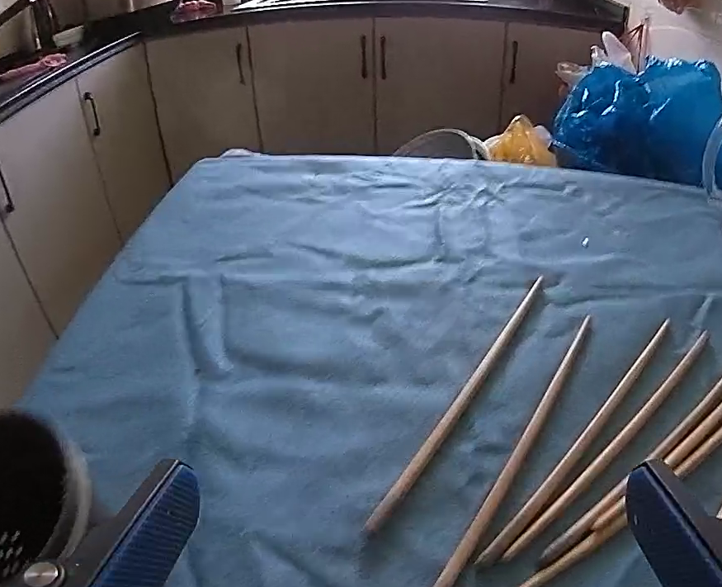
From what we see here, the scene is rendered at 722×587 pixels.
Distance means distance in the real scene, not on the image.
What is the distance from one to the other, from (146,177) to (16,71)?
1.887 feet

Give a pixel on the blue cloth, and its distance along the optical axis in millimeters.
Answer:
(295, 360), 319 millimeters

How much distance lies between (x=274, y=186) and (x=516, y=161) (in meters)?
0.473

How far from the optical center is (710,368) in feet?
0.959

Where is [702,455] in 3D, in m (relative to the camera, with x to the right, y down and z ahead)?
(0.198, 0.094, 0.237)

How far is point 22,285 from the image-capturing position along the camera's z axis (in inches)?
37.89

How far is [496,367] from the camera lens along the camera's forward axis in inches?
12.12

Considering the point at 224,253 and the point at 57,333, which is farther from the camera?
the point at 57,333

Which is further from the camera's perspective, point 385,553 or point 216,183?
point 216,183

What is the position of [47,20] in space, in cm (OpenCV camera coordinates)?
(-107.2, -91.3, 127.6)

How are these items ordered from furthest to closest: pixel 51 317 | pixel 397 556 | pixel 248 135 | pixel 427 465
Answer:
pixel 248 135 > pixel 51 317 > pixel 427 465 > pixel 397 556

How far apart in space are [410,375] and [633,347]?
0.158 metres

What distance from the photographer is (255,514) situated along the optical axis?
0.236 m

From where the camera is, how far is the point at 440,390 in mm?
295

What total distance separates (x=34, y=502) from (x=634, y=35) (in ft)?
4.712

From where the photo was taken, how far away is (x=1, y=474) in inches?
6.44

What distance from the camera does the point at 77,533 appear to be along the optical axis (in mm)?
138

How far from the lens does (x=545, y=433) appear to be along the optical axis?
0.874 ft
